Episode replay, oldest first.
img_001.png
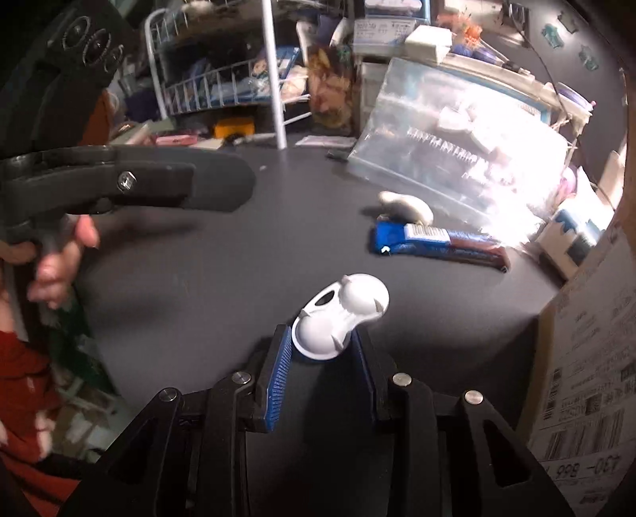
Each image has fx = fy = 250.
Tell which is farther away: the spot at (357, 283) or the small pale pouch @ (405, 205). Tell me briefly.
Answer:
Farther: the small pale pouch @ (405, 205)
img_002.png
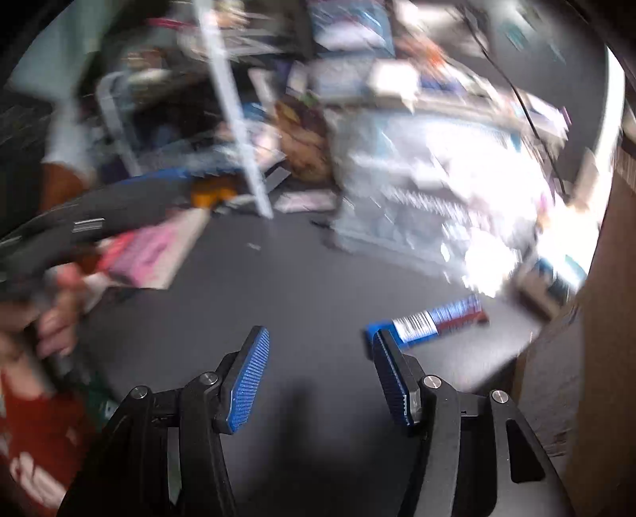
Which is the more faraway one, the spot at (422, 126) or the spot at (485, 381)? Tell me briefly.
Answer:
The spot at (422, 126), I'd say.
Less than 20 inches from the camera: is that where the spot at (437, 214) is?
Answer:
Yes
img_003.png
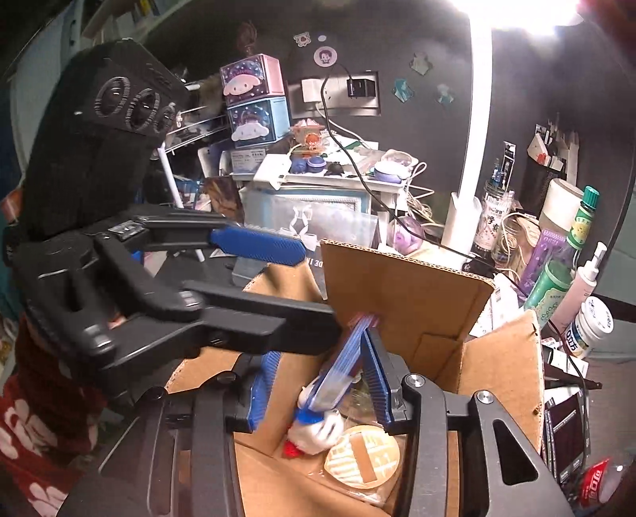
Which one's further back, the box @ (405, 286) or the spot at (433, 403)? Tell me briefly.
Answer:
I think the box @ (405, 286).
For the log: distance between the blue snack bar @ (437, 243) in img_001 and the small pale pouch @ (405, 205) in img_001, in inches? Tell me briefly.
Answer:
It comes to 1.5 inches.
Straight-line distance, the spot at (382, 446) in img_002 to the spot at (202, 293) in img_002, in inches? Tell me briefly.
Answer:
Around 9.7 inches.
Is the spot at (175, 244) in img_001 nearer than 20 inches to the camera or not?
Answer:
Yes
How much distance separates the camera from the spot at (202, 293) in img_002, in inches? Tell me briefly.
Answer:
Around 10.6 inches.
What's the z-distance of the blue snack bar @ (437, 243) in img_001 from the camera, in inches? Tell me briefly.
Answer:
The camera is 6.2 inches from the blue snack bar @ (437, 243) in img_001.
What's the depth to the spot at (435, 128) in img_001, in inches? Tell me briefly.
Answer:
It's 8.0 inches away.
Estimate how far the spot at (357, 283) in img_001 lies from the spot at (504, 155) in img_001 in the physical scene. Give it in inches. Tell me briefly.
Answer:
8.5 inches
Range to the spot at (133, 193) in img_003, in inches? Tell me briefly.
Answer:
About 4.4 inches.
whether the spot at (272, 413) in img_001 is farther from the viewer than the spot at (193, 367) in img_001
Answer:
No
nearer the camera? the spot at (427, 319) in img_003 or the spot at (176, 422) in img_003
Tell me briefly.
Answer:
The nearer one is the spot at (176, 422) in img_003.
